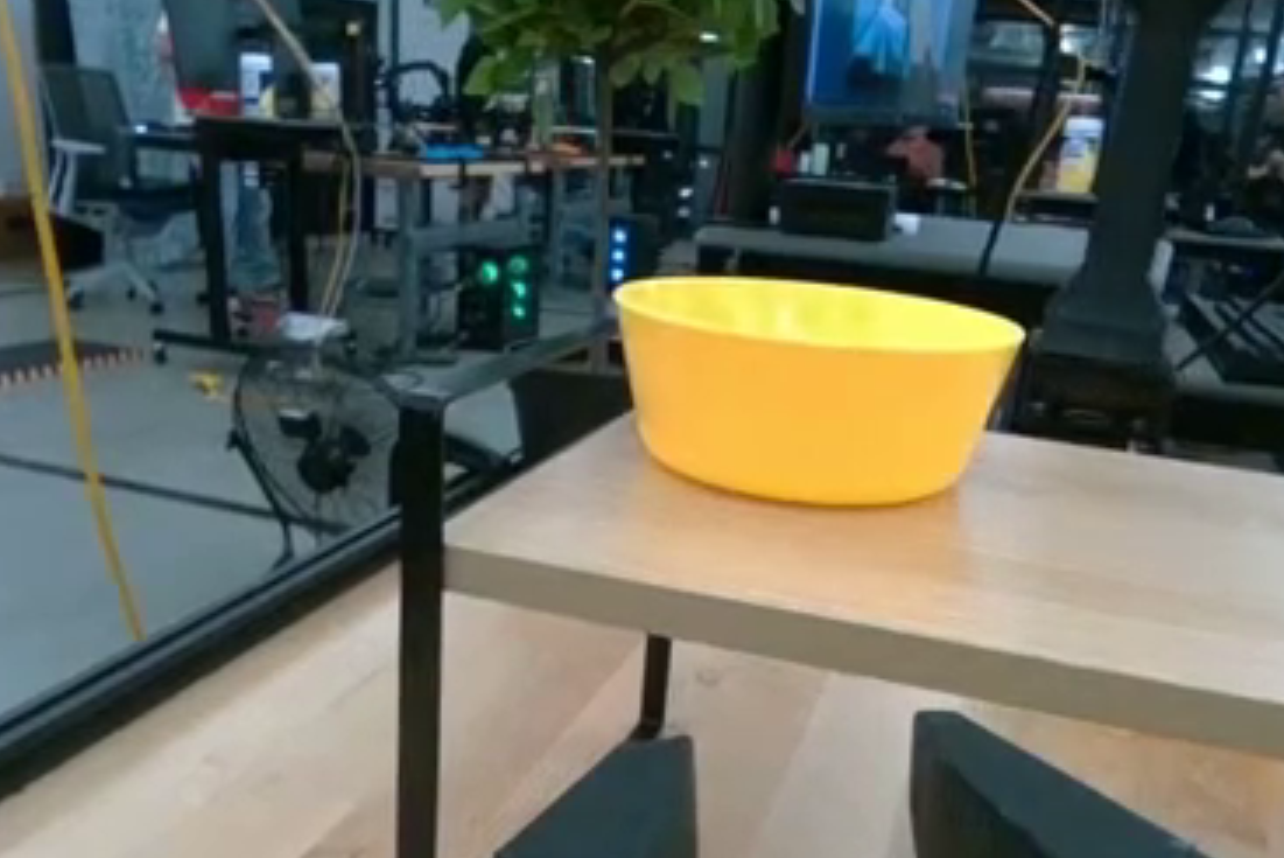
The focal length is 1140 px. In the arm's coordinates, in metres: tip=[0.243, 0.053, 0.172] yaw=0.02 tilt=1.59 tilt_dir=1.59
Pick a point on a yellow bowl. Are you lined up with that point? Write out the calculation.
Yellow bowl: pixel (813, 386)
Where the gripper would land if lowered vertically: below the image
Offset right in the image ≈ 0.022 m
Offset up in the image ≈ 0.194 m
Image right, in the arm's axes = (cos(yaw), sin(yaw)) = (cos(0.02), sin(0.02)) = (1.000, 0.020)
Image up, in the arm's axes = (-sin(yaw), cos(yaw)) = (-0.020, 1.000)
Move = offset right × image right + offset up × image up = 0.022 × (1.000, 0.020) + 0.194 × (-0.020, 1.000) = (0.018, 0.194) m
New position = tip + move = (0.243, 0.053) + (0.018, 0.194) = (0.261, 0.247) m
Distance to move = √(0.018² + 0.194²) = 0.195 m
Lined up (within 0.02 m)? 0.195 ≥ 0.02, so no
